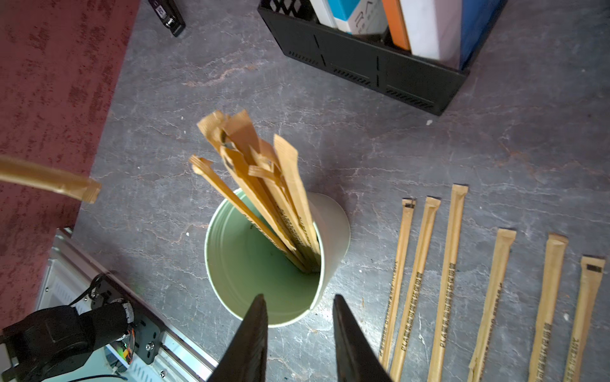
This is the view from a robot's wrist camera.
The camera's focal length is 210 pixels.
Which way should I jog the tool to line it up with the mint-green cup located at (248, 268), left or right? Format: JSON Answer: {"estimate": "left"}
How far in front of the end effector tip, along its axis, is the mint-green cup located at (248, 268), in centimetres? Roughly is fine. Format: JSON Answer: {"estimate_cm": 10}
